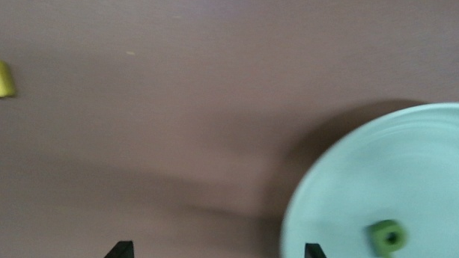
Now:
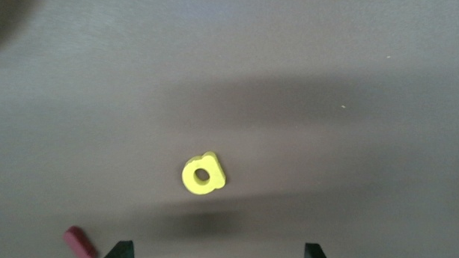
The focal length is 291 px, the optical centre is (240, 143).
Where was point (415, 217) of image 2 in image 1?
[193, 184]
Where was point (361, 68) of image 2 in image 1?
[151, 20]
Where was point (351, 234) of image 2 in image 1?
[129, 183]
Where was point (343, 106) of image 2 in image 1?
[131, 52]
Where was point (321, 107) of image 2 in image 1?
[110, 47]
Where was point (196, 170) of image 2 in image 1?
out of view
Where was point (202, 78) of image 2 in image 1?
out of view
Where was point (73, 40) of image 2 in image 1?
out of view
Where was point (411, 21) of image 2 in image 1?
out of view
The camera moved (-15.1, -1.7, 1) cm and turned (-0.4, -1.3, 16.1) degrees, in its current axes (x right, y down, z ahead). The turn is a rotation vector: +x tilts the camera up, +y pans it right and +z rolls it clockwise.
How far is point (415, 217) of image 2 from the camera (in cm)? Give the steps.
Same point in image 1: (193, 184)
Lens distortion: small
Without the rotation = (193, 184) rotated by (0.4, 1.3, -16.1) degrees = (213, 192)
Parallax in x = 213 - 415 = -202 px
Pixels from centre = 213 - 240 = -27 px
Depth = (focal length × move right - pixels from centre × move ahead) / parallax = (291 × (-15.1) - (-27) × 1) / (-202) = (-4394.1 - (-27)) / (-202) = -4367.1 / (-202) = 21.6 cm
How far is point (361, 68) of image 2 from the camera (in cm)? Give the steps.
Same point in image 1: (151, 20)
Lens distortion: small
Without the rotation = (151, 20) rotated by (0.4, 1.3, -16.1) degrees = (127, 47)
Parallax in x = 127 - 361 = -234 px
Pixels from centre = 127 - 240 = -113 px
Depth = (focal length × move right - pixels from centre × move ahead) / parallax = (291 × (-15.1) - (-113) × 1) / (-234) = (-4394.1 - (-113)) / (-234) = -4281.1 / (-234) = 18.3 cm
